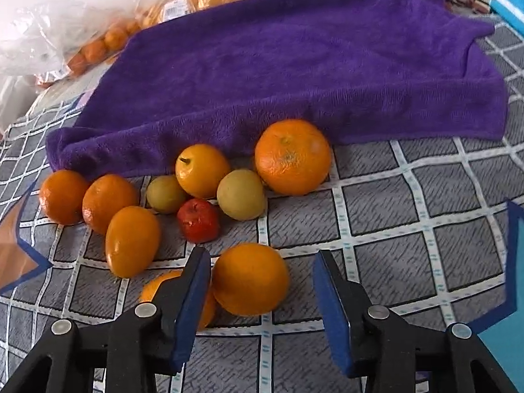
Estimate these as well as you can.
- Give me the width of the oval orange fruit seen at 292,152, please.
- 3.9 centimeters.
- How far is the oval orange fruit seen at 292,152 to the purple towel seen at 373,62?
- 12.4 centimeters.
